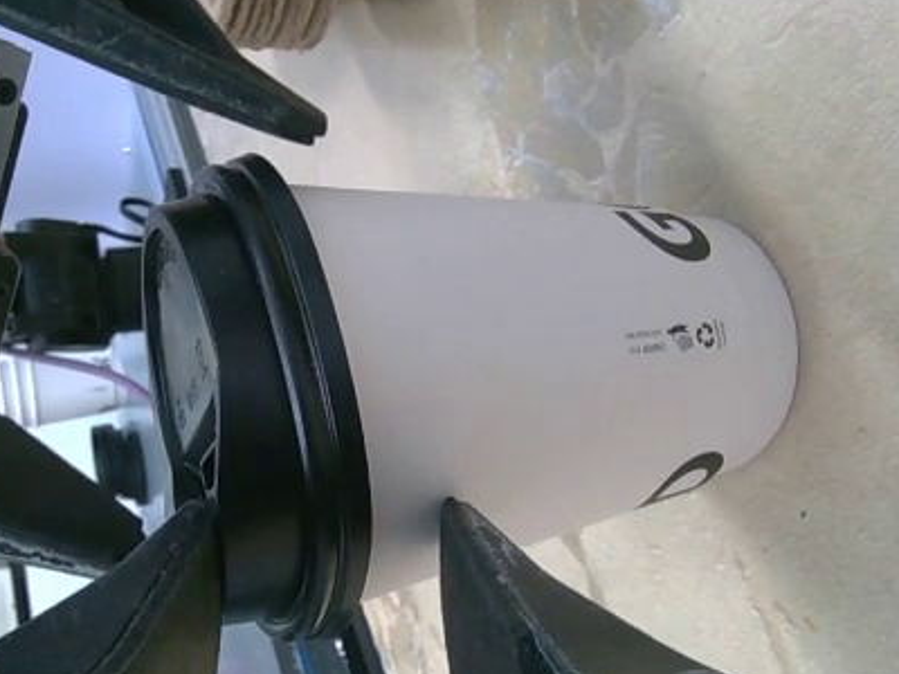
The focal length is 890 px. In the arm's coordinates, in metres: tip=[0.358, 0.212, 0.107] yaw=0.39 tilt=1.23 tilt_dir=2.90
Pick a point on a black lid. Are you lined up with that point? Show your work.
Black lid: pixel (261, 423)
Where the gripper would land if lowered straight down: (678, 461)
Gap right in the picture ≈ 0.010 m, ignoring height (the point only appears left of the landing spot because of the viewpoint)
Gap up in the picture ≈ 0.022 m
Picture right, in the arm's axes = (cos(yaw), sin(yaw)) = (cos(0.39), sin(0.39)) = (0.925, 0.380)
Picture up, in the arm's axes = (-sin(yaw), cos(yaw)) = (-0.380, 0.925)
Move = gap right × picture right + gap up × picture up = 0.010 × (0.925, 0.380) + 0.022 × (-0.380, 0.925) = (0.001, 0.024) m
Goal = tip + move = (0.358, 0.212) + (0.001, 0.024) = (0.359, 0.236) m
Length of the move = √(0.001² + 0.024²) = 0.024 m
Lined up (within 0.02 m)? 0.024 ≥ 0.02, so no
